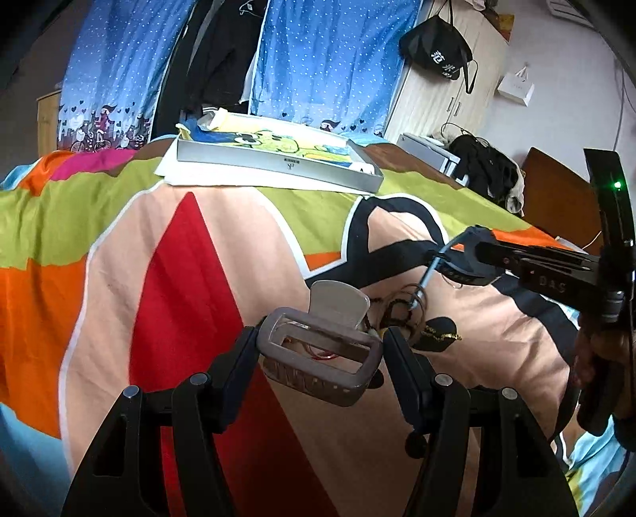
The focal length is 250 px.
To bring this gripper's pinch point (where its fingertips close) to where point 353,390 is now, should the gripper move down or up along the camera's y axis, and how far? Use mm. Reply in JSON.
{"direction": "down", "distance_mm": 20}

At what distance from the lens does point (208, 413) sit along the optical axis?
0.060 meters

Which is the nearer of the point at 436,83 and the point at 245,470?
the point at 245,470

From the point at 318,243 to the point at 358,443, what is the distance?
24.4 cm

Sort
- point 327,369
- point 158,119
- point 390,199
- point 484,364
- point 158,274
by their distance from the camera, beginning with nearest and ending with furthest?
point 327,369 < point 158,274 < point 484,364 < point 390,199 < point 158,119

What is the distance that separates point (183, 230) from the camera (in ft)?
0.816

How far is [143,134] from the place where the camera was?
723 millimetres

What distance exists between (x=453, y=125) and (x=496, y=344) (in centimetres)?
127.0

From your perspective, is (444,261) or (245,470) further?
(444,261)

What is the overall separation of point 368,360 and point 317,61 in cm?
113.3

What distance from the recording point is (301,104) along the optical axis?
2.927ft

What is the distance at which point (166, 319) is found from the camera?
0.177 meters

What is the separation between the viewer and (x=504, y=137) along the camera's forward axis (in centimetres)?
105.1

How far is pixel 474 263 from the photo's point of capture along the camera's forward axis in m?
0.182

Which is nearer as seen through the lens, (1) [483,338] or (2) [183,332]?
(2) [183,332]

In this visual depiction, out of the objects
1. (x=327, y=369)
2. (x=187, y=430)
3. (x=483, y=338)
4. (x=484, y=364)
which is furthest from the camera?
(x=483, y=338)

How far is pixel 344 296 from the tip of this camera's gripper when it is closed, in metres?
0.024

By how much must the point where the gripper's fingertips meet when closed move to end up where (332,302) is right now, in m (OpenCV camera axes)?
(0.007, -0.016, 0.001)

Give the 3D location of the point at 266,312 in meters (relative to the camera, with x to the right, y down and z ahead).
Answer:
(-0.054, 0.046, 0.243)

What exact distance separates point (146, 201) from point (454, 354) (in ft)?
1.433

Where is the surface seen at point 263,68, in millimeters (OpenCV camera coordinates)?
(-225, -798, 716)

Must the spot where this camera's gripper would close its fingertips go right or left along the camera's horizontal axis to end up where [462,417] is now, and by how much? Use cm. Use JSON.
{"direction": "right", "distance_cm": 4.1}

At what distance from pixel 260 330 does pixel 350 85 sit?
111.2cm

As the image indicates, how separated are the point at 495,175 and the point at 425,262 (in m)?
0.840

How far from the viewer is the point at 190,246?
0.242 metres

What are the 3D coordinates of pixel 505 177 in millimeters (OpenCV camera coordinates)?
(850, -410, 818)

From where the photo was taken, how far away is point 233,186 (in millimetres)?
312
